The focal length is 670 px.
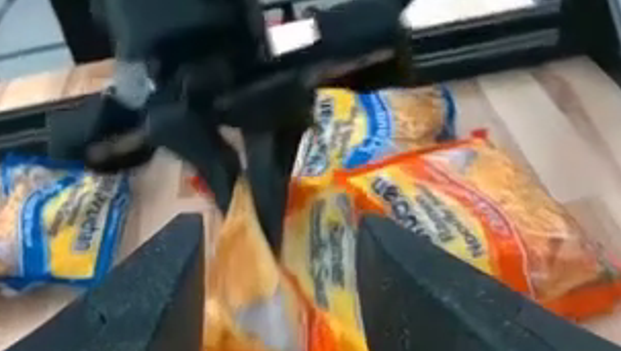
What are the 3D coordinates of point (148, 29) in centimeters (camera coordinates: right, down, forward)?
(-7.1, -6.4, 28.2)

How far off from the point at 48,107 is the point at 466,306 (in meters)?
0.643

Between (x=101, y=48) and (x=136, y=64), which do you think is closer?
(x=136, y=64)

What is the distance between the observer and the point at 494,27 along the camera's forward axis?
628 mm

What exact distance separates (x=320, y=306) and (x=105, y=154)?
0.138 metres

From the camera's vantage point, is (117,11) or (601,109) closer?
(117,11)

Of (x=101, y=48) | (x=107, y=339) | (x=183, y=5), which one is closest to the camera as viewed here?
(x=107, y=339)

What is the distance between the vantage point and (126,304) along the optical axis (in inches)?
2.83

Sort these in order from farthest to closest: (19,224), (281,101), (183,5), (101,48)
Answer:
(101,48) → (19,224) → (281,101) → (183,5)

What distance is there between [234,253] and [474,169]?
203mm

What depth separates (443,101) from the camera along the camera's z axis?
53.2 cm

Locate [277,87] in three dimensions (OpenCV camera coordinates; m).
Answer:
(-0.016, -0.041, 0.309)

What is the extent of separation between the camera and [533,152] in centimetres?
51.2

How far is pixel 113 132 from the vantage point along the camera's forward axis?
331mm

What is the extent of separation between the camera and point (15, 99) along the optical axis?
0.683 m

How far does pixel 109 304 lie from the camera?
0.235 feet

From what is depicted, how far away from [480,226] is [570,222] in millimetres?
61

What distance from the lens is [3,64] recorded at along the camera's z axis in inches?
109.91

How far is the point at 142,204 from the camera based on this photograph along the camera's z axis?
20.83 inches

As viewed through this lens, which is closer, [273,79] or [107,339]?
[107,339]

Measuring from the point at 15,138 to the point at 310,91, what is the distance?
406mm

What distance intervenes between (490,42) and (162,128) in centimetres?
40.0

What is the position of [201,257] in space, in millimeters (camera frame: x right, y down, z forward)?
(-15, 11, 92)
